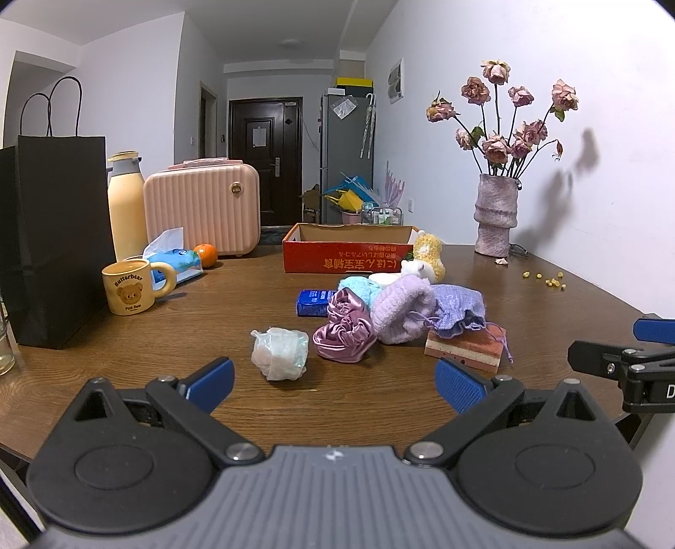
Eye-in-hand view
Please tell me the depth of the pink layered sponge at x=466, y=349 as seen from the camera. Reply in plain English. The pink layered sponge at x=466, y=349 lies at roughly 0.357 meters from the camera.
Please tell me the depth of the mauve satin scrunchie at x=345, y=332 as seen from the camera. Reply in plain English. The mauve satin scrunchie at x=345, y=332 lies at roughly 0.360 meters from the camera.
Please tell me the depth of the open red cardboard box at x=348, y=249 as seen from the camera. Reply in plain English. The open red cardboard box at x=348, y=249 lies at roughly 0.661 meters from the camera.
Please tell me the depth of pixel x=233, y=96 as seen from the camera. Reply in plain English. Pixel x=233, y=96 lies at roughly 4.236 meters from the camera.
Please tell me the depth of the purple drawstring pouch at x=460, y=311 as seen from the camera. Reply in plain English. The purple drawstring pouch at x=460, y=311 lies at roughly 0.358 meters from the camera.
Please tell me the depth of the pink case at x=203, y=207 as seen from the camera. Reply in plain English. The pink case at x=203, y=207 lies at roughly 0.722 meters from the camera.
Depth ordering question: pixel x=394, y=188 in front of the yellow flask at x=125, y=207 relative to the camera? Yes or no? No.
